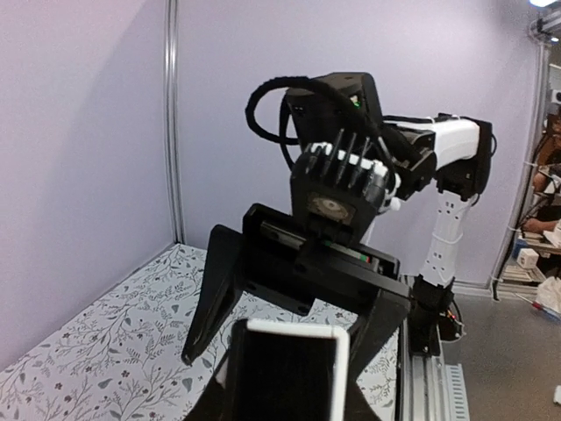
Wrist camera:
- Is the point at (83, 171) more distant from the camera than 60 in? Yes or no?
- no
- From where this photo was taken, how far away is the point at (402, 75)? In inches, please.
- approximately 24.9 in
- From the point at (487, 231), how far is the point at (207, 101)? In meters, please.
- approximately 0.872 m
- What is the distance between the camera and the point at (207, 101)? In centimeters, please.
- approximately 81.7 cm
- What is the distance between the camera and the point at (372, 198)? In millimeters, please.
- approximately 117 mm
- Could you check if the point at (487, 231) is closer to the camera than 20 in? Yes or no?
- no
